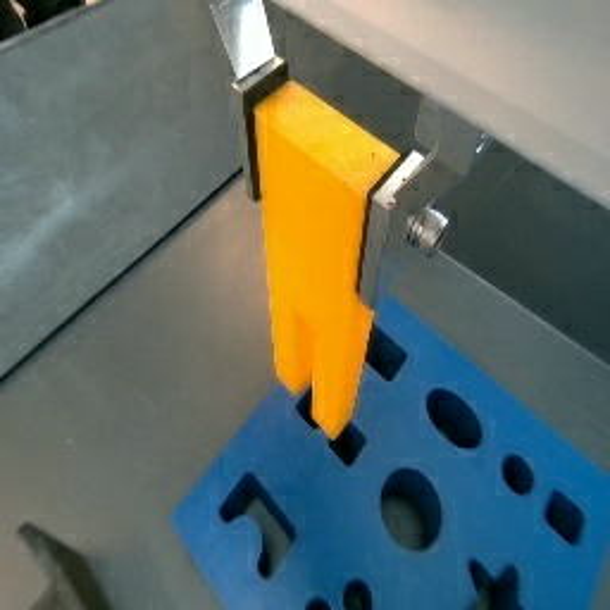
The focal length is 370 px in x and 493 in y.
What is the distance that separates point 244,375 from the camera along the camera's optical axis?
364 millimetres

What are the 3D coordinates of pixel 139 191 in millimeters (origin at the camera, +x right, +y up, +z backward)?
(-188, 101, -439)

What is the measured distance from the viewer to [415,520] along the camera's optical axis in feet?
0.97

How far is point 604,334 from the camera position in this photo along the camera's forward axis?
1.166ft

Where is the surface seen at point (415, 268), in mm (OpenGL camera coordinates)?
(135, 32, -426)

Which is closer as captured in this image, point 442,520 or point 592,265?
point 442,520

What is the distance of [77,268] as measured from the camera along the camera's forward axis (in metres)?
0.40

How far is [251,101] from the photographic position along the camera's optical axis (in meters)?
0.13

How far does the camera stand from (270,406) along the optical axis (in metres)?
0.29

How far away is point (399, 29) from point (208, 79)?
47.7 cm

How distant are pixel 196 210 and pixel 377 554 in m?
0.36

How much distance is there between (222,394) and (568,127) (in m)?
0.33

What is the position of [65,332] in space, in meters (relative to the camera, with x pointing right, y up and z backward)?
(-0.247, -0.022, -0.391)

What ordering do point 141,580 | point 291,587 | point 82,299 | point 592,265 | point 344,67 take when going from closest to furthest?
point 291,587, point 141,580, point 592,265, point 82,299, point 344,67

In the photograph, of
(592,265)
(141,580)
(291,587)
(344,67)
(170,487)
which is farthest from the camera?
(344,67)

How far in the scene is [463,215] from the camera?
407 mm

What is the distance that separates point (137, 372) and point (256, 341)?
120 millimetres

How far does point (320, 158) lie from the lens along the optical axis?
4.72 inches

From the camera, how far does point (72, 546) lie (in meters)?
0.29

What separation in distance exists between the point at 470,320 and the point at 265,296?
21.9 cm

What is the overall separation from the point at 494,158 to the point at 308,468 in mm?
290

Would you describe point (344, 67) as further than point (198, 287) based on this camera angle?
Yes

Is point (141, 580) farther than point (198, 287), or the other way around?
point (198, 287)
